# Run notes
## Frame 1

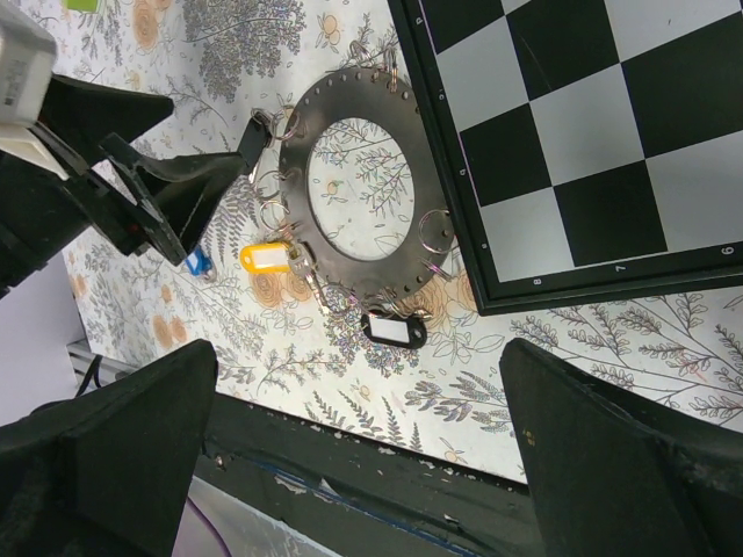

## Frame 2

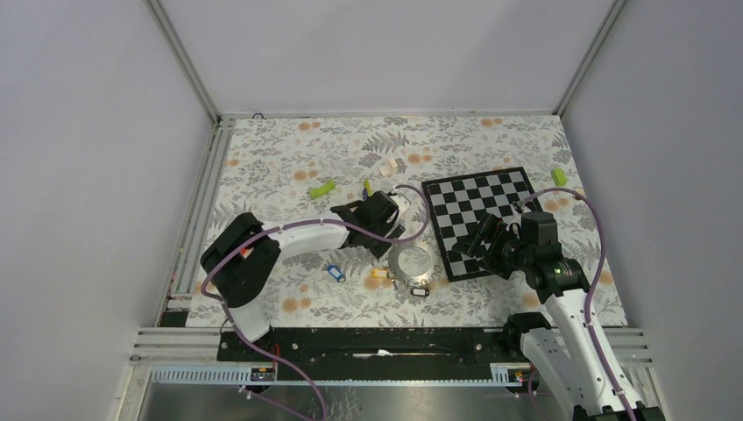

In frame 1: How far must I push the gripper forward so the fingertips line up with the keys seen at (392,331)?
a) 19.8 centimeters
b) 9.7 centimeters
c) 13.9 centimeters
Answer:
b)
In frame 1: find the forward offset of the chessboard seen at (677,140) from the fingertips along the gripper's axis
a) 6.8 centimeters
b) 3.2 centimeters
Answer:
a)
